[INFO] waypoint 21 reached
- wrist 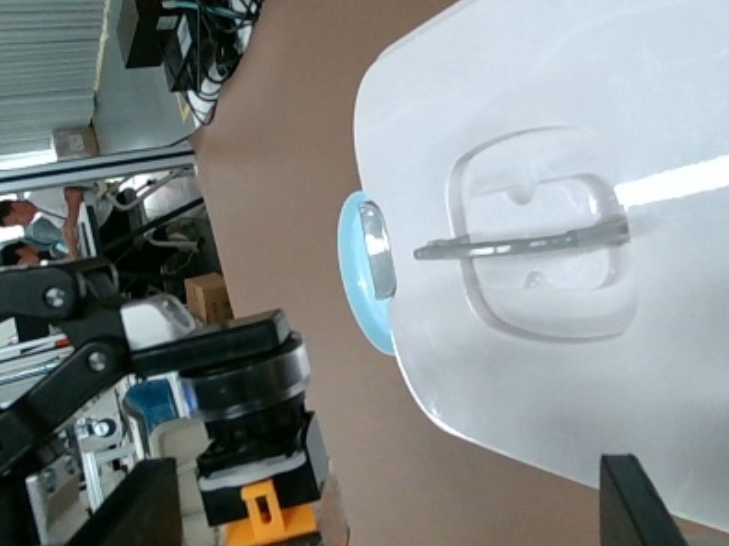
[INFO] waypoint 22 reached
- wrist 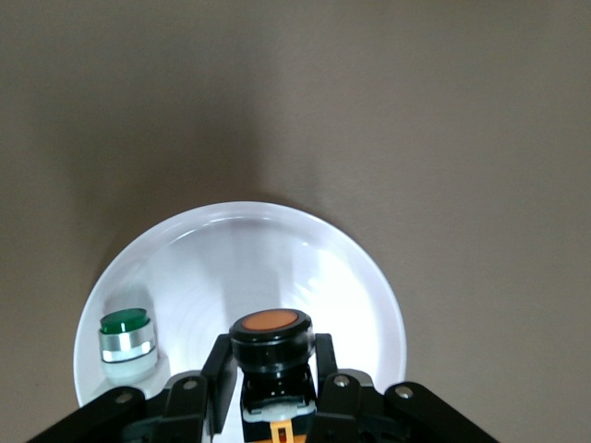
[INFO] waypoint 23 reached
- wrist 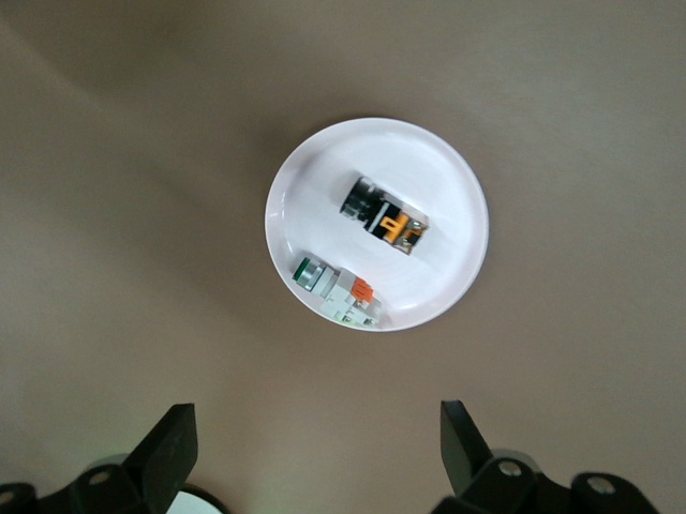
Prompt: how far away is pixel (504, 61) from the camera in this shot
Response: 0.301 m.

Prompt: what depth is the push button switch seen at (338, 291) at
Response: 0.353 m.

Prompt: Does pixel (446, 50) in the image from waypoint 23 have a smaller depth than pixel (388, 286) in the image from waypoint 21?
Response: Yes.

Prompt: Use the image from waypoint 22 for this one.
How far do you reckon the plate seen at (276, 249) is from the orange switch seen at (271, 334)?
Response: 0.076 m.

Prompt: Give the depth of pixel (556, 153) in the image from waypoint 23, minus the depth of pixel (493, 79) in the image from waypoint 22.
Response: 0.099 m.

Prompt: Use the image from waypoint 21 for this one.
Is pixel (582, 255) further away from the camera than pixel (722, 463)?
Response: Yes.

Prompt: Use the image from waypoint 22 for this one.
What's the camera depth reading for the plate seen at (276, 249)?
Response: 0.203 m.

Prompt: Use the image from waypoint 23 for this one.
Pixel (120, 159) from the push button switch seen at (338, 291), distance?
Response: 0.234 m.

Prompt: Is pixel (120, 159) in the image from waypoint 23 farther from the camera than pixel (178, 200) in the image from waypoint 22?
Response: Yes.

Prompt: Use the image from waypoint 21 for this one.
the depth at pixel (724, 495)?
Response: 0.257 m.

